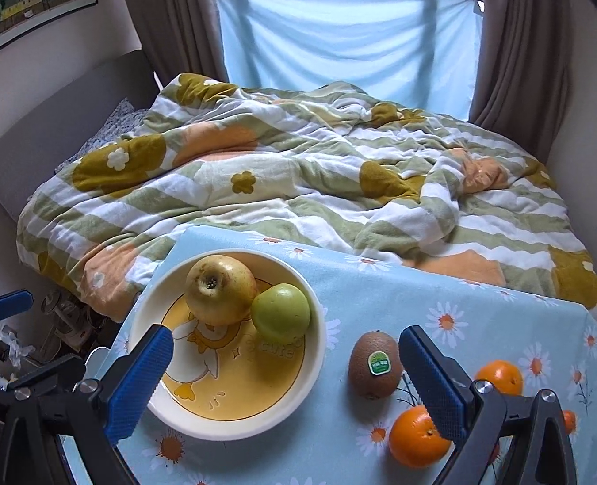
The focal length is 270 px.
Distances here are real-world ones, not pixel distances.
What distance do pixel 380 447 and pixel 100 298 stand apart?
67.1 cm

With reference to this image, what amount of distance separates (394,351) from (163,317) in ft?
0.798

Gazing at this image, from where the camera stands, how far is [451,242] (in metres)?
0.558

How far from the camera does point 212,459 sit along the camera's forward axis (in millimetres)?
182

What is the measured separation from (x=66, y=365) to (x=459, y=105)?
5.269ft

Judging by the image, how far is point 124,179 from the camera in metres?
0.700

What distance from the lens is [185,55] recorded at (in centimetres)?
103.9

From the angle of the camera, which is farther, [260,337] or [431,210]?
[431,210]

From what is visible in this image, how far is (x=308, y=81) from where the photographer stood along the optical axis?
1.250 metres

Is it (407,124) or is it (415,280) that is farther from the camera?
(407,124)

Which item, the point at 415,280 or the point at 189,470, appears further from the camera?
the point at 415,280

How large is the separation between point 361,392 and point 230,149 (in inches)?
29.39

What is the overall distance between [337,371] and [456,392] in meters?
0.188

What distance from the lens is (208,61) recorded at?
1110mm

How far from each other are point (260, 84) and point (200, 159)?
0.892 m

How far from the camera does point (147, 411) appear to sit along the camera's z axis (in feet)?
0.685

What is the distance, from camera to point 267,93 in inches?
44.71

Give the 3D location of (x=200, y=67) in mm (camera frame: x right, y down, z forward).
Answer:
(-497, -919, 1136)

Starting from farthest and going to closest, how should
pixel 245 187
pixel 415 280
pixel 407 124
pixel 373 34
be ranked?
pixel 373 34, pixel 407 124, pixel 245 187, pixel 415 280

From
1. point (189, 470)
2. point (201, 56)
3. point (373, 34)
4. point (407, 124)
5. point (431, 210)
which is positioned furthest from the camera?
point (201, 56)

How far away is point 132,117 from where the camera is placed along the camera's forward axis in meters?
0.994

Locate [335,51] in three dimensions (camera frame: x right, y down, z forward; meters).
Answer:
(0.196, -0.951, 1.097)

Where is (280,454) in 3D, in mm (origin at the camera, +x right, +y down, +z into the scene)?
(-13, 189, 187)
